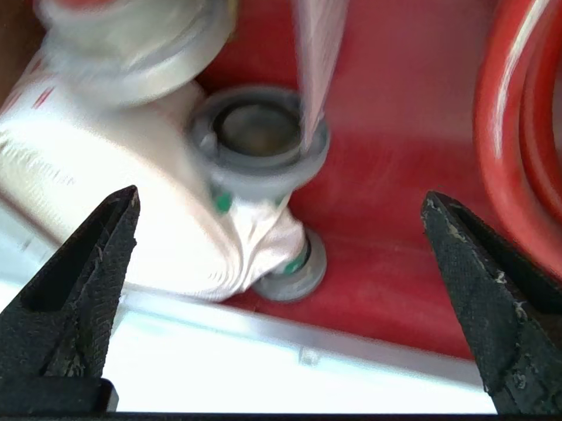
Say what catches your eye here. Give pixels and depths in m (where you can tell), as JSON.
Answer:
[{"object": "card", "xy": [319, 52]}, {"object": "white rolled hose", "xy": [161, 222], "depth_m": 0.308}]

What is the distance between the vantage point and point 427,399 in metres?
0.390

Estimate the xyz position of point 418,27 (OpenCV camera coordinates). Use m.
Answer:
(0.093, -0.126, 0.269)

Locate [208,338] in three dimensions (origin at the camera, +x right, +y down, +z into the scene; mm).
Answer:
(-87, 151, 441)

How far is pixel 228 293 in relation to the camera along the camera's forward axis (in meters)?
0.431

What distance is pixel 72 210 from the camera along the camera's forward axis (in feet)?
1.008

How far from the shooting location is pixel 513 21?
6.14 inches

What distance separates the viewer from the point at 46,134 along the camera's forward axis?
233 mm

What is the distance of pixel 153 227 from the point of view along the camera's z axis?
0.317m

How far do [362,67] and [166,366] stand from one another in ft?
1.255

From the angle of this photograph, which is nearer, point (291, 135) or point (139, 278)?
point (291, 135)

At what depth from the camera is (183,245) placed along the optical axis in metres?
0.338

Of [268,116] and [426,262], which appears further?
[426,262]

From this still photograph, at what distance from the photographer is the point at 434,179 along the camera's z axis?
39.6 centimetres

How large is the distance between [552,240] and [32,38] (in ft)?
1.382

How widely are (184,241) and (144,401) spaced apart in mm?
229

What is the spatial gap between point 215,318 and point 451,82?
335 mm

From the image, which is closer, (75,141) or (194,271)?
(75,141)
